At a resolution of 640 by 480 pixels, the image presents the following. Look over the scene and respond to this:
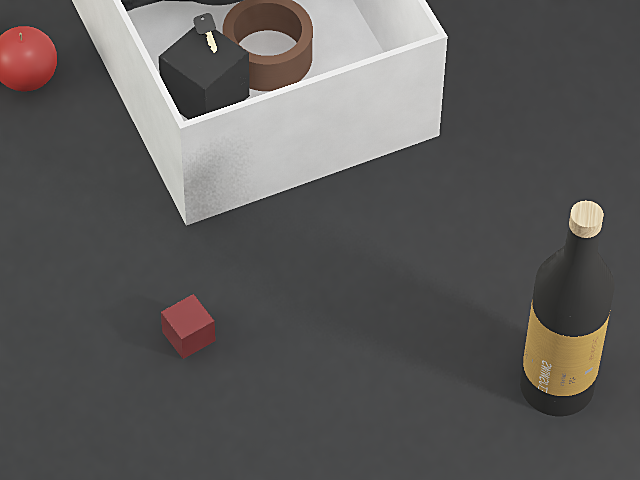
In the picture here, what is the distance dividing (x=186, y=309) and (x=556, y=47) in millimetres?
557

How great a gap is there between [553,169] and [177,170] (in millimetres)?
416

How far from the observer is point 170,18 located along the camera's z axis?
2722 millimetres

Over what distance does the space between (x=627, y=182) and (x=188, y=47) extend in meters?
0.498

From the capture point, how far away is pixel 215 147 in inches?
97.41

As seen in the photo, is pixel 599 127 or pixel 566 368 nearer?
pixel 566 368

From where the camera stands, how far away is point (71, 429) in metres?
2.418

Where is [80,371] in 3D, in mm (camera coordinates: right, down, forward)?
(-245, 135, 2457)

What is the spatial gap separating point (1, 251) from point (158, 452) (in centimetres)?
30.0

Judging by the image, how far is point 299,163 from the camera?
100.86 inches

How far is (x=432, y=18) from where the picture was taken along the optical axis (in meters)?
2.509

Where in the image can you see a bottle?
[568,319]

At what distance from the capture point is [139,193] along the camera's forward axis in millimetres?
2586

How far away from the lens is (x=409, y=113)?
257.6 cm

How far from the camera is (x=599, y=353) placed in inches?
93.18

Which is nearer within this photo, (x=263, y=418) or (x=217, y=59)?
(x=263, y=418)

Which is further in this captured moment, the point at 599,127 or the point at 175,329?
the point at 599,127

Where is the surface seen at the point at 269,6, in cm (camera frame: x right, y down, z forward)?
(-5.6, -26.1, 267.9)
